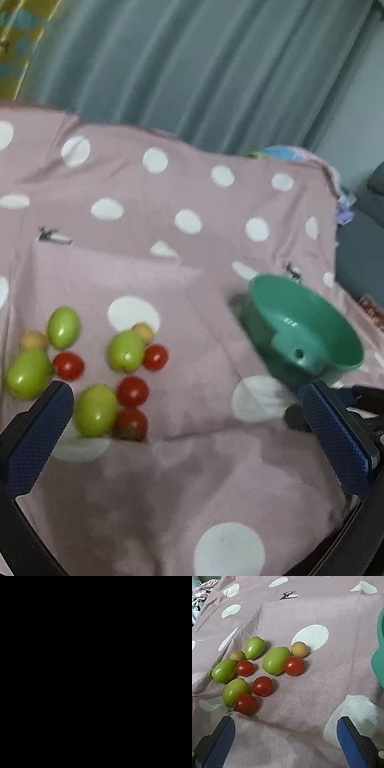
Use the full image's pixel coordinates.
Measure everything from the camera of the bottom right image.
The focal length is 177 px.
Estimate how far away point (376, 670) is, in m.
0.139
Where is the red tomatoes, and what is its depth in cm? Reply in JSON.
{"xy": [262, 686], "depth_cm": 24.3}
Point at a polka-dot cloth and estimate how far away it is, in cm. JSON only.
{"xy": [287, 762], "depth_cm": 15.7}
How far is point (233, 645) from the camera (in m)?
0.339
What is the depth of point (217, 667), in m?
0.294
